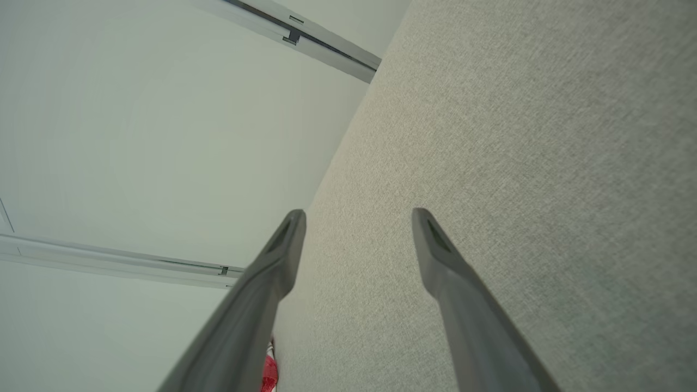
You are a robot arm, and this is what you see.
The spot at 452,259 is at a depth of 8.2 centimeters.
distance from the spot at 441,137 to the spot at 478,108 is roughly 3.6 centimeters
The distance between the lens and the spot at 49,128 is 73.6 centimeters.
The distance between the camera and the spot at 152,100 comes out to 73.7 centimeters.
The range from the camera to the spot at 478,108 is 19.2 centimeters.
